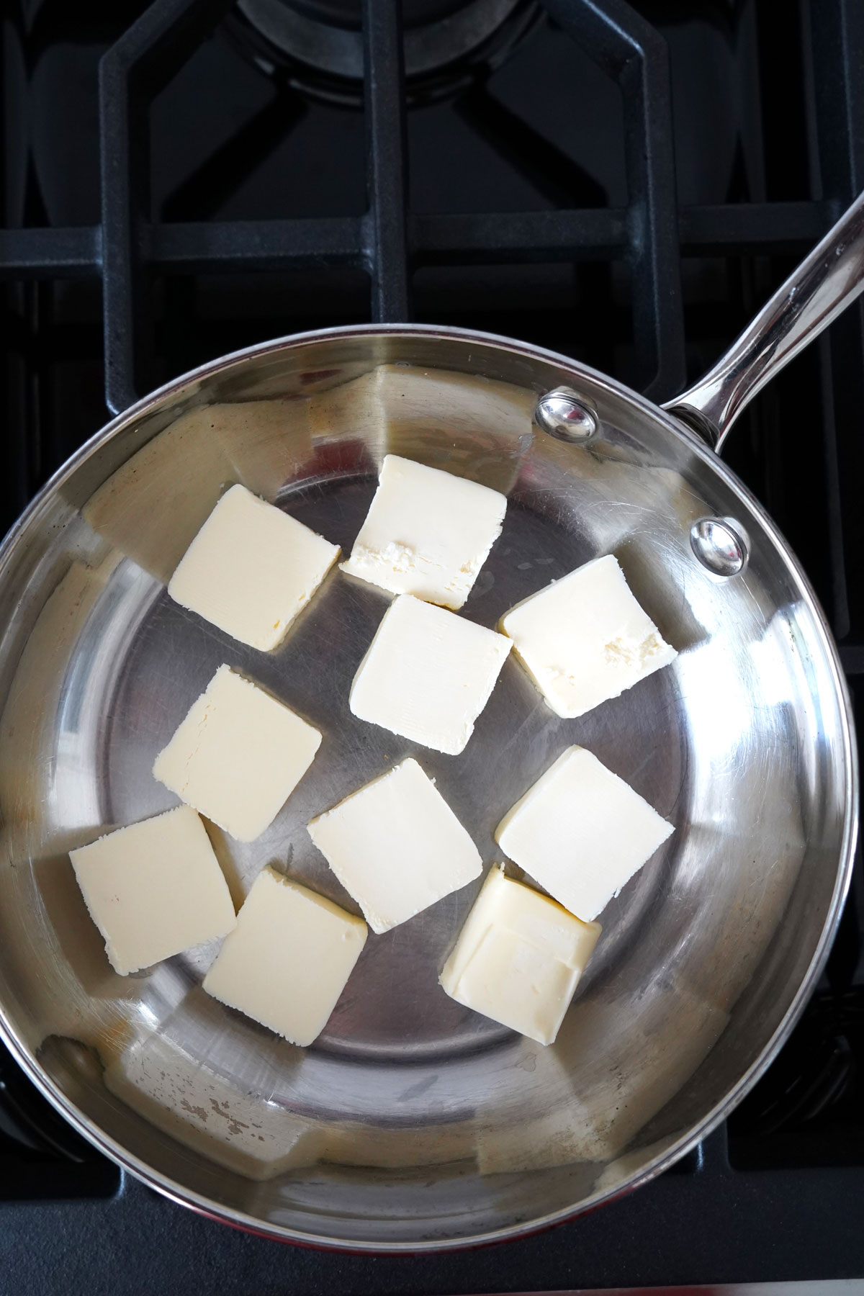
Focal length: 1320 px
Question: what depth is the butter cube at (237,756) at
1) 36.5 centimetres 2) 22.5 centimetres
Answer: 1) 36.5 centimetres

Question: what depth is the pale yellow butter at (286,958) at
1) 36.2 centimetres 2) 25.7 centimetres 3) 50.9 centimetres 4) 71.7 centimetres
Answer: 1) 36.2 centimetres

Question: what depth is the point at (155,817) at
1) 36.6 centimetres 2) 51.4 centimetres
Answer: 1) 36.6 centimetres

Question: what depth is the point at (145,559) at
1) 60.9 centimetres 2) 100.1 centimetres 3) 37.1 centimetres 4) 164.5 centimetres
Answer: 3) 37.1 centimetres

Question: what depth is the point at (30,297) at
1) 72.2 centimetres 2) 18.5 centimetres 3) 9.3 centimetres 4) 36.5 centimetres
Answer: 4) 36.5 centimetres

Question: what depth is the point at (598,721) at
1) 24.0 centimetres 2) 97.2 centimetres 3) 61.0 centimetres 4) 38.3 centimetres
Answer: 4) 38.3 centimetres

